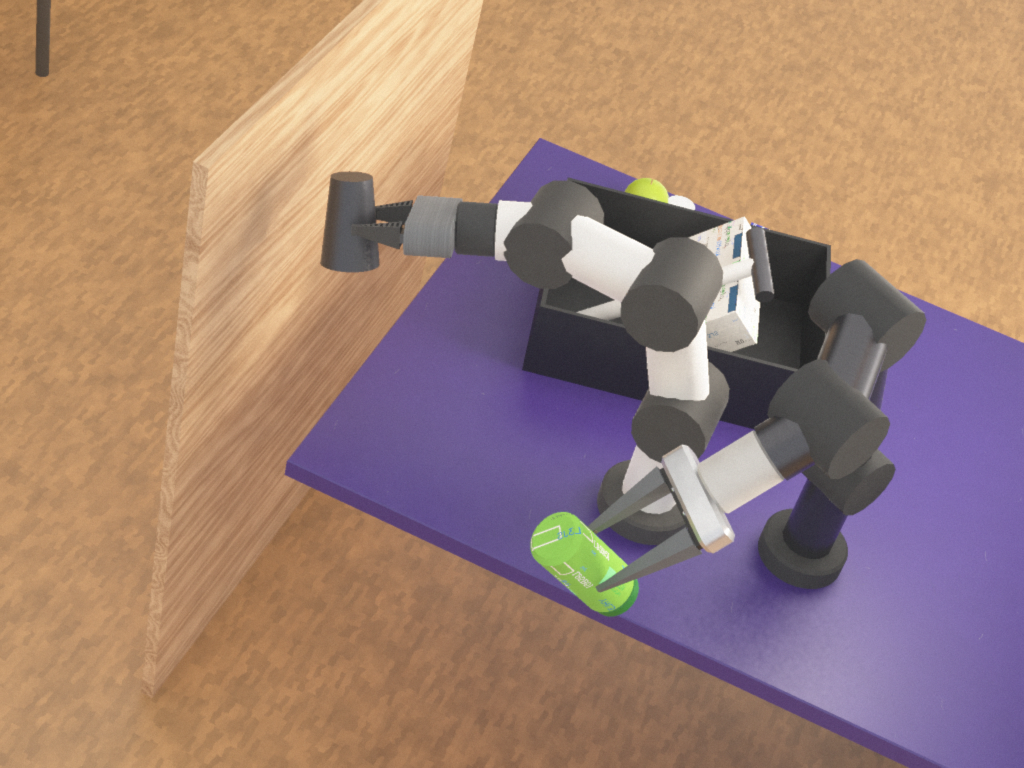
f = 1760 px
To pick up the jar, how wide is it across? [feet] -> 0.2 ft
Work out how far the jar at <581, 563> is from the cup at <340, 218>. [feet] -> 1.9 ft
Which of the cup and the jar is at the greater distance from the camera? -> the cup
